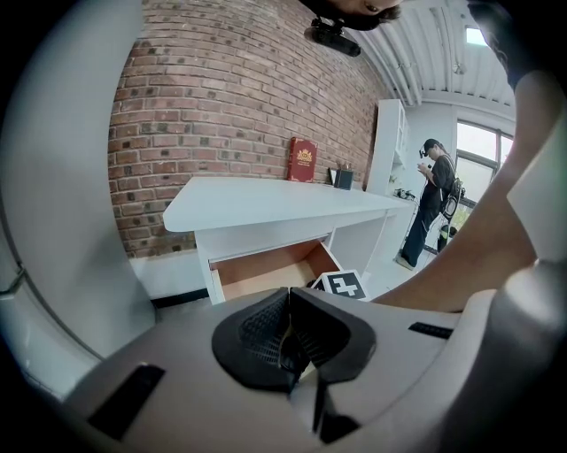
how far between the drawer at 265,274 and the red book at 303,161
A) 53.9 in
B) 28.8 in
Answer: B) 28.8 in
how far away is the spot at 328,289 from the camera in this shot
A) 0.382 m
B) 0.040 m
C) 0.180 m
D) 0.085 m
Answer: C) 0.180 m
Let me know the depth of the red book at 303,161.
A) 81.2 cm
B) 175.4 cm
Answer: A) 81.2 cm
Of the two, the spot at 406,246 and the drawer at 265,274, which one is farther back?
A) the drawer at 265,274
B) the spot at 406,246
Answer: B) the spot at 406,246
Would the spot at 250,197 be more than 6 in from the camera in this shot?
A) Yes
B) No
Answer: A) Yes
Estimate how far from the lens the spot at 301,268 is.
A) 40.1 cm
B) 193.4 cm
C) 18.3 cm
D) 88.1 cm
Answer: A) 40.1 cm
